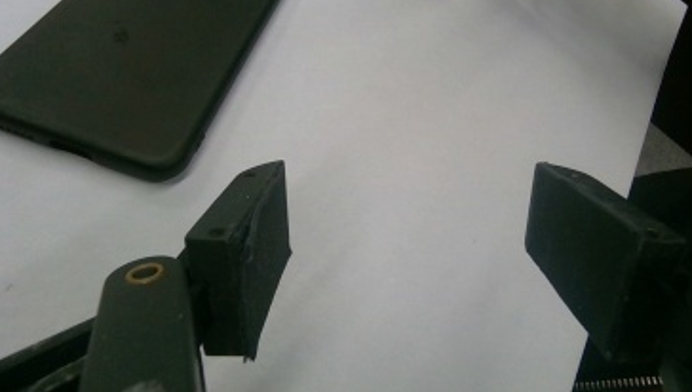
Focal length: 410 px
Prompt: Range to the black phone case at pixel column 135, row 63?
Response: 17 cm.

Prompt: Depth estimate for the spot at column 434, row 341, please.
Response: 16 cm.

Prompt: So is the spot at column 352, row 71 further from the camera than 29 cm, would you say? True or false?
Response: False.

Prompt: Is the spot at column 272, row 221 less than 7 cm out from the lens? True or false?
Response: False.

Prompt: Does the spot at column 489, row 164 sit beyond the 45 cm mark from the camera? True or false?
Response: False.

